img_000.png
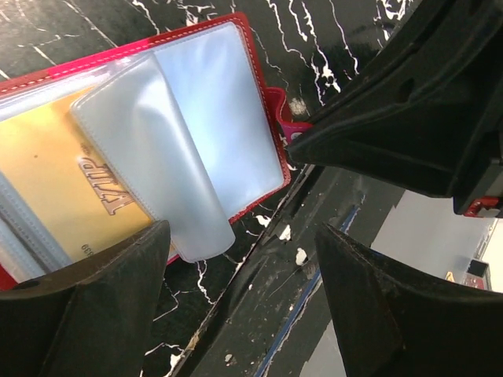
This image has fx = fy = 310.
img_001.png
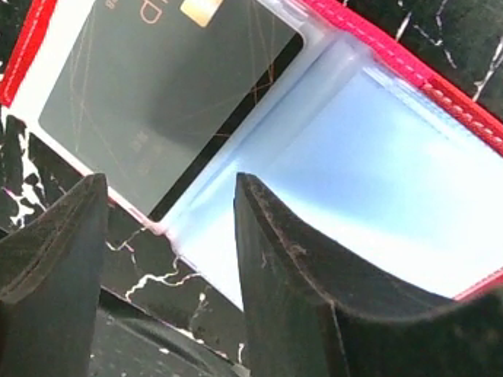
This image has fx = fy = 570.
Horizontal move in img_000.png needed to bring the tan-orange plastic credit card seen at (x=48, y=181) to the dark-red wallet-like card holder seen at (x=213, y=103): right.
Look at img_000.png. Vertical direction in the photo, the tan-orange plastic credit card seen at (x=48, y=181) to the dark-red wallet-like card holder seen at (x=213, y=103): up.
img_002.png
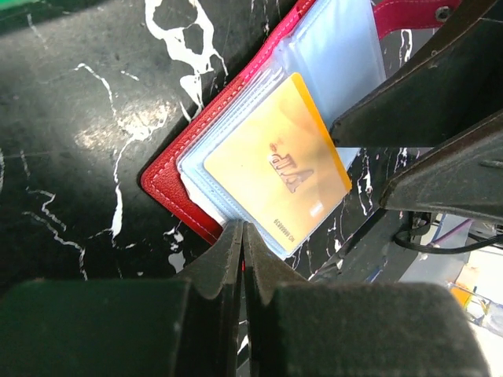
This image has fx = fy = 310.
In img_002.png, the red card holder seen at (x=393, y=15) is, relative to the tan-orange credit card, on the right.
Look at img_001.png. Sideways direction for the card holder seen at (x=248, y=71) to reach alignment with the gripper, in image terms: left.
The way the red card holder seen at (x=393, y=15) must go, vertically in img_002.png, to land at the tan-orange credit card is down.
